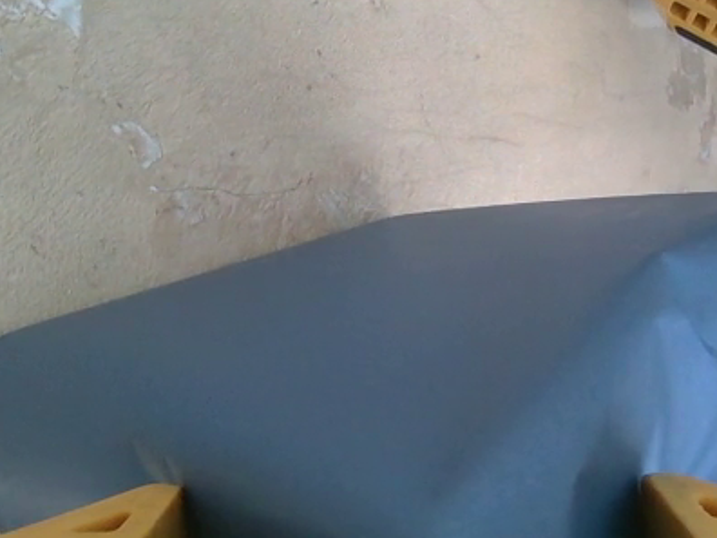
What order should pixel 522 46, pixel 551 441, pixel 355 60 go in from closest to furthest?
pixel 551 441, pixel 355 60, pixel 522 46

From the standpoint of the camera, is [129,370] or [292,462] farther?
[129,370]

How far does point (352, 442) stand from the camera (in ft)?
0.268

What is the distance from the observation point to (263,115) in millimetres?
226

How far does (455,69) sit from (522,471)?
23.6cm

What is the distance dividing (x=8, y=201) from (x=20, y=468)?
0.235 feet

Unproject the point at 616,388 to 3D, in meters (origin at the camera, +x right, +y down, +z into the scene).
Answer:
(0.032, 0.015, 0.087)

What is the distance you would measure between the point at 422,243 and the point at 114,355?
0.075 metres

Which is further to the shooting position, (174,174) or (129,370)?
(174,174)

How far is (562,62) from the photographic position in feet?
1.106

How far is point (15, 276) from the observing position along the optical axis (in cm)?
18.0

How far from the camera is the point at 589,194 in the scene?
1.166 feet

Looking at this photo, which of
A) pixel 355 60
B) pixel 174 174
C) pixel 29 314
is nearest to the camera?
pixel 29 314

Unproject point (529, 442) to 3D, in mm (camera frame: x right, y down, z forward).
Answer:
(19, 19, 77)

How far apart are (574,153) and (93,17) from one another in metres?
0.237

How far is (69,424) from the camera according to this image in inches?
4.76

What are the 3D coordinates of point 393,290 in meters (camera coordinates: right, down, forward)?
(0.007, 0.004, 0.135)

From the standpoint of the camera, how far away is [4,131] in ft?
0.581

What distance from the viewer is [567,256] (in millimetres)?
124

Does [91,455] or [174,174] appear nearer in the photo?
[91,455]

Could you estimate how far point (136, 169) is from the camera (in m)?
0.199

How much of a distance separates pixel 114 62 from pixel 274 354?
0.387 ft
